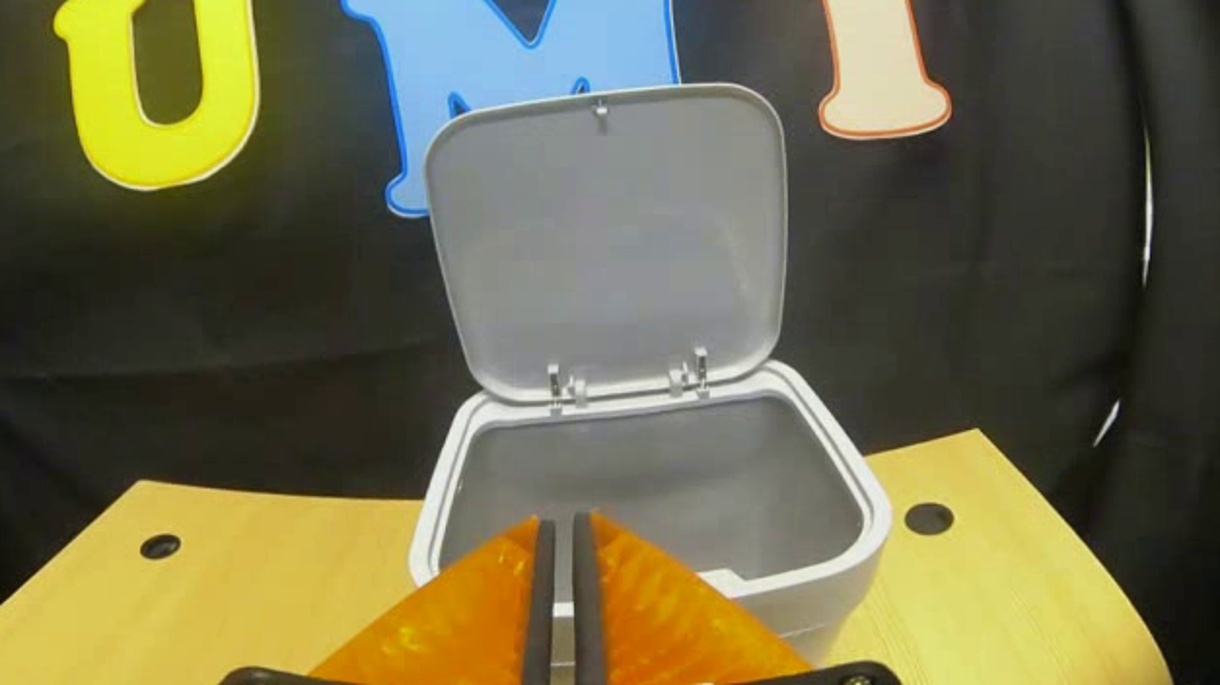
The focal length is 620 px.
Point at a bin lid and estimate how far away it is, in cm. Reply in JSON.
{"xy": [606, 193], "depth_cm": 34.3}
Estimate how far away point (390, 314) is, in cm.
66.2
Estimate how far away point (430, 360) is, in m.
0.680
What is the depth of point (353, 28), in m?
0.569
